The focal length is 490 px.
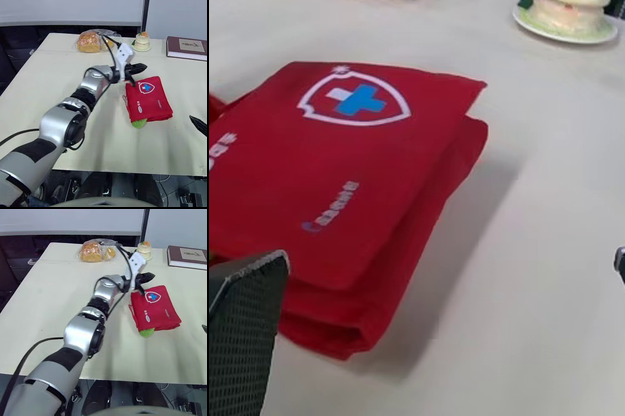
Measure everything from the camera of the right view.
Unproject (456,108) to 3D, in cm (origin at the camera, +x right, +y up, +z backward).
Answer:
(2.3, 5.6, -28.1)

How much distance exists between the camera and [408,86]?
29.7 centimetres

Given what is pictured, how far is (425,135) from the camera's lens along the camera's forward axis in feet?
0.86

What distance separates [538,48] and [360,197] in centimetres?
38.5

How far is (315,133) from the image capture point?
0.863 ft

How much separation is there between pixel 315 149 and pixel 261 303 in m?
0.18

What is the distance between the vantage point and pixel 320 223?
0.21 m

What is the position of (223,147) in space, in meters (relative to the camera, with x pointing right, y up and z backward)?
(-0.102, 0.032, -0.254)

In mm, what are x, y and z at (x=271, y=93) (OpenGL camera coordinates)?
(-87, 68, -292)

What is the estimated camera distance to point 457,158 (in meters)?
0.28

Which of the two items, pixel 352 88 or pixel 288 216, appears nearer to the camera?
pixel 288 216

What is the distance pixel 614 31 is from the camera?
1.834 feet

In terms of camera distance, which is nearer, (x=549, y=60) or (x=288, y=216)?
(x=288, y=216)

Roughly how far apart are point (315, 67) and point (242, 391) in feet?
0.88

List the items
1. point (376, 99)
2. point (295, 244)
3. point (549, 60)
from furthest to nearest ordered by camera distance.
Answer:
point (549, 60)
point (376, 99)
point (295, 244)

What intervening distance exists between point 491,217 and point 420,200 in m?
0.07

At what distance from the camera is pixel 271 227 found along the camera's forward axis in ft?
0.69

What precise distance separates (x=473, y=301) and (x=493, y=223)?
64mm

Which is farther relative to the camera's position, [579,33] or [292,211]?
[579,33]

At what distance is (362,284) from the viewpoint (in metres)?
0.20

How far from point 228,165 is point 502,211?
162mm

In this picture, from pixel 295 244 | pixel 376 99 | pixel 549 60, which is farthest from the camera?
pixel 549 60

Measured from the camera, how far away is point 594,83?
18.86 inches
